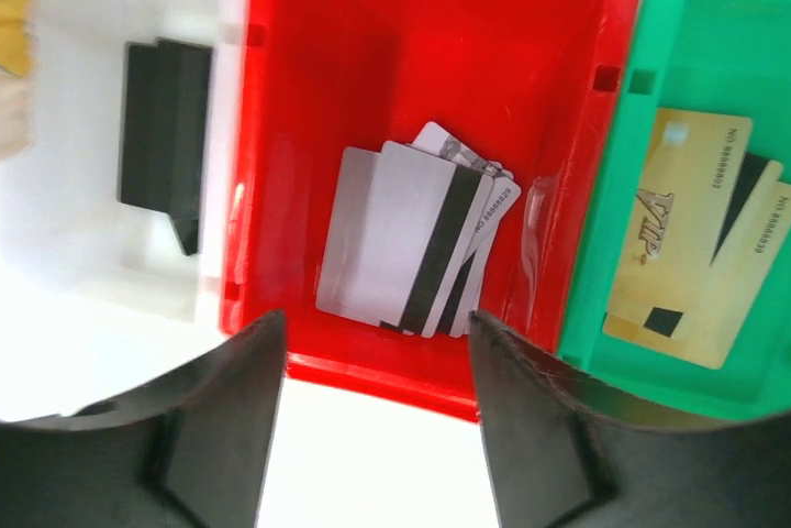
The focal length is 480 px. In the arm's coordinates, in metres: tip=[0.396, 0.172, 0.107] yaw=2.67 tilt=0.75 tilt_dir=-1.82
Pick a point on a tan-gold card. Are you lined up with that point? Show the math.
Tan-gold card: at (699, 140)
Going straight down, the gripper lands at: (413, 271)
Gap right in the picture ≈ 0.123 m
Gap up in the picture ≈ 0.061 m
Picture right, in the arm's axes = (cos(yaw), sin(yaw)) = (cos(2.67), sin(2.67)) = (-0.891, 0.454)
Picture up, in the arm's axes = (-sin(yaw), cos(yaw)) = (-0.454, -0.891)
Move = gap right × picture right + gap up × picture up = 0.123 × (-0.891, 0.454) + 0.061 × (-0.454, -0.891) = (-0.137, 0.001) m
New position = tip + move = (0.396, 0.172) + (-0.137, 0.001) = (0.259, 0.173) m
Distance to move = √((-0.137)² + 0.001²) = 0.137 m
Lined up (within 0.02 m)? 0.137 ≥ 0.02, so no
